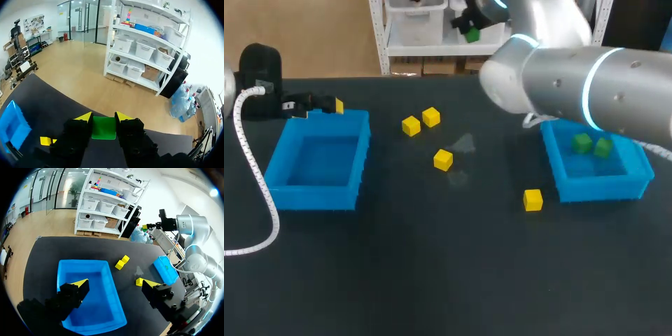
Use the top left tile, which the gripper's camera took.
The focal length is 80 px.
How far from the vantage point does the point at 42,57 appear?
1809 mm

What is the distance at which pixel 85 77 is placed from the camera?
4.823 feet

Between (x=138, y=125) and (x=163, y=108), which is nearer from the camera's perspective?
(x=138, y=125)

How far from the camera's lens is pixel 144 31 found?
847 mm

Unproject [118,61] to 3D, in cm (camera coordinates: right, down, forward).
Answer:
(10.3, -35.2, 126.3)

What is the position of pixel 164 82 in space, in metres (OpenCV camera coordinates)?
(0.902, -0.015, 1.175)

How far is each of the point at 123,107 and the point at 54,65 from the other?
182.4cm

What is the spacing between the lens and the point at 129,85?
1481 mm

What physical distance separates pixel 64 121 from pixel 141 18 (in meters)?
1.517

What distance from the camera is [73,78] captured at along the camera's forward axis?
1.402 meters

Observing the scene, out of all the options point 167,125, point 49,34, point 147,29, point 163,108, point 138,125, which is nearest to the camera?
point 138,125

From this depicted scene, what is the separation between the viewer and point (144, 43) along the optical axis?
1.009 meters

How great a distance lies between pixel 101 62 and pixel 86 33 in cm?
170.9

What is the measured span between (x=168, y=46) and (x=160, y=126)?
4.550ft

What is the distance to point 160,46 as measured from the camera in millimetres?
1193

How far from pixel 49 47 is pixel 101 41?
2.247 m

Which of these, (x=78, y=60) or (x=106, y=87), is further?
(x=78, y=60)

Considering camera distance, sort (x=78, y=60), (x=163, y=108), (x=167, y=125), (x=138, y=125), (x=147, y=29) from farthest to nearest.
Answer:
1. (x=78, y=60)
2. (x=163, y=108)
3. (x=167, y=125)
4. (x=147, y=29)
5. (x=138, y=125)

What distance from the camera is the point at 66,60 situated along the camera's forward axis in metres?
1.802

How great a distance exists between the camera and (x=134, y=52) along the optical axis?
118.3 cm

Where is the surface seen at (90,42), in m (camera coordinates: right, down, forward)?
(-0.844, -1.713, 2.903)

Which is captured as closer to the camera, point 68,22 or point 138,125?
point 138,125

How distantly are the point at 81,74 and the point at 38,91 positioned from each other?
1254 mm
